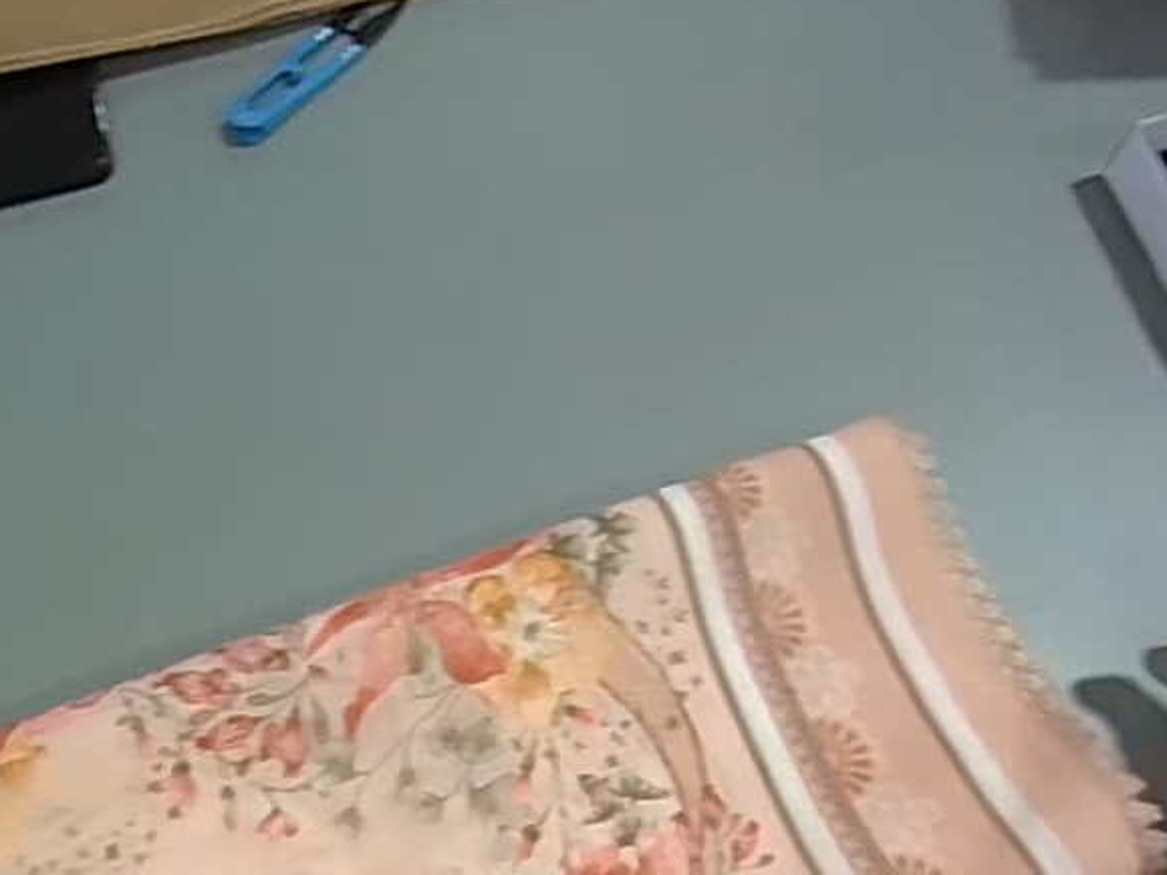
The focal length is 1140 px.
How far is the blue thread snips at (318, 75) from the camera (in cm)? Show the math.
Endpoints: (230, 144), (401, 0)
Actual span ≈ 9.6 cm
Span in pixels = √((401 − 230)² + (144 − 0)²) = 224 px
Distance from the camera = focal length × actual span / span in pixels = 1140 × 9.6 / 224 = 48.9 cm
